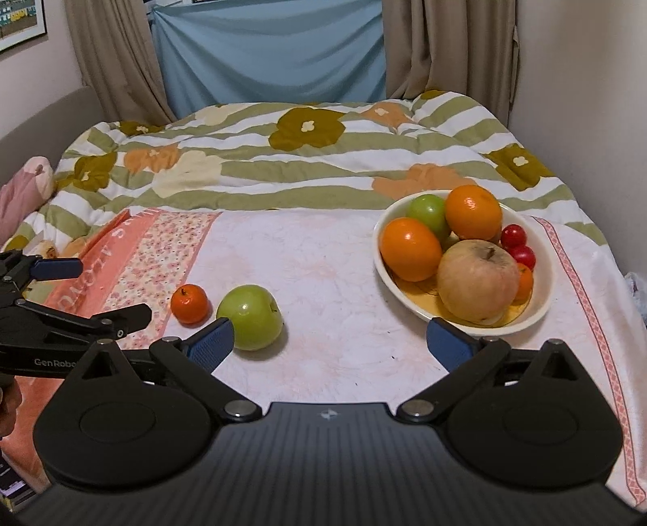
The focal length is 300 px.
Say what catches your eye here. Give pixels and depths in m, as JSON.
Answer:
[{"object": "apple", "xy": [250, 317], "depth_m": 0.224}, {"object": "mandarin", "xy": [189, 304], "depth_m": 0.260}, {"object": "blue cloth", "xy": [267, 53], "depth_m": 1.216}, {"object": "cream bowl", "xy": [544, 312], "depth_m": 0.212}]

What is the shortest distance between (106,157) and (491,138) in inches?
54.44

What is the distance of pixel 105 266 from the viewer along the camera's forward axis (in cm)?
33.3

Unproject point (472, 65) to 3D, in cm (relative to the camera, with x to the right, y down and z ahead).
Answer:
(65.1, -83.2, 105.4)

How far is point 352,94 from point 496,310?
1.425m

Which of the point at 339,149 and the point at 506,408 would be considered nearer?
the point at 506,408

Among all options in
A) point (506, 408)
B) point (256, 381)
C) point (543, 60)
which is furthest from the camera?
point (543, 60)

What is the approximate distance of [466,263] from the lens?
21.8cm

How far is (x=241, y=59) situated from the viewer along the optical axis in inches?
48.43

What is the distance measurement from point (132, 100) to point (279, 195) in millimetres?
1189

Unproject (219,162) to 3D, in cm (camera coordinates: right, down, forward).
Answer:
(-33.1, -27.4, 86.1)

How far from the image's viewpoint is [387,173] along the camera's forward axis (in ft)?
2.519

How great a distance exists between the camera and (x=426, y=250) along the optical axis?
0.826 feet

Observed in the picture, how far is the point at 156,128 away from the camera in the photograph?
127.2cm

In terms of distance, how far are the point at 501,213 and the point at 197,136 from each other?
1.104 m

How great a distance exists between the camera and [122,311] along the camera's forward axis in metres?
0.162

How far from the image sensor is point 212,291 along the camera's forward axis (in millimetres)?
300

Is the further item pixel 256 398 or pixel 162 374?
pixel 256 398
